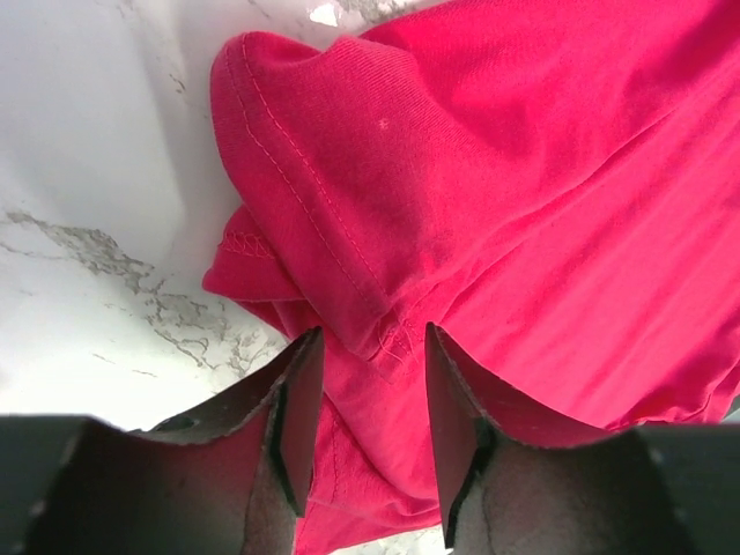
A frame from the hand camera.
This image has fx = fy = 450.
[request] When you look at this photo, can you tell me which of the two, the point at column 215, row 208 or the point at column 271, row 507, is positioned farther away from the camera that took it?
[reply] The point at column 215, row 208, it's more distant.
[request] Depth of the point at column 296, row 138 from the viewer in cm?
[reply] Its depth is about 10.2 centimeters.
[request] Depth of the point at column 306, row 57 from the viewer in cm?
[reply] Maybe 9.7 centimeters.
[request] How far do you reckon the point at column 296, row 138 is from the point at column 306, row 57 in cm?
[reply] About 1.7 centimeters apart.
